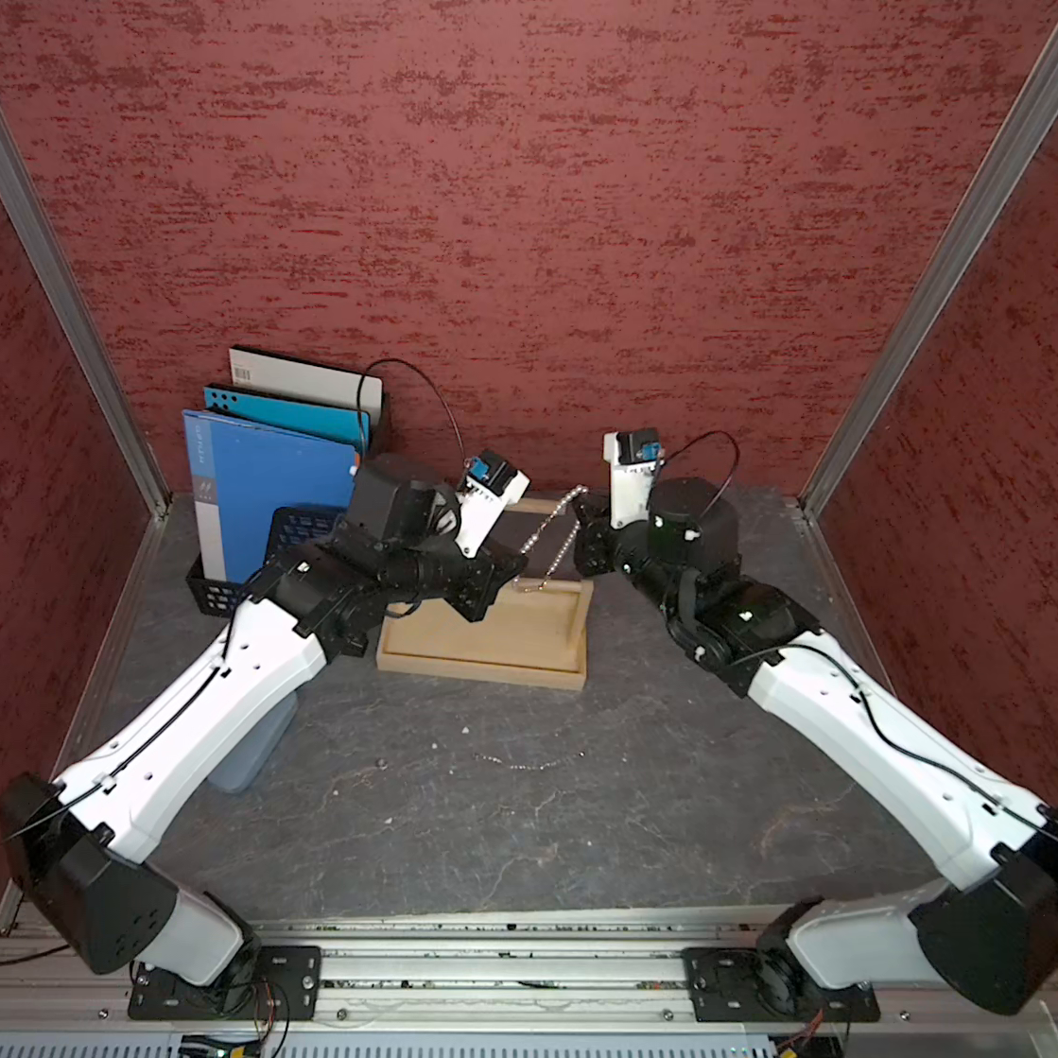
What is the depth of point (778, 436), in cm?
117.3
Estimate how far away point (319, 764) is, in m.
0.92
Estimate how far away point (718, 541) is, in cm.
54.0
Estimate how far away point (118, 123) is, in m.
0.80
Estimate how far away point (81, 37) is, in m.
0.74
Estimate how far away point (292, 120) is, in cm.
79.2
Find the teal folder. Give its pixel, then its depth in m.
(320, 422), 0.948 m
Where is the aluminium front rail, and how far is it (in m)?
(550, 1023), 0.747 m
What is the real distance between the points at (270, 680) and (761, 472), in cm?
104.3
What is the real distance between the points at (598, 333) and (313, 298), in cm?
41.5
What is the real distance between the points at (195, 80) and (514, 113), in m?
0.36
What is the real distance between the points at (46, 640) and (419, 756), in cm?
53.0
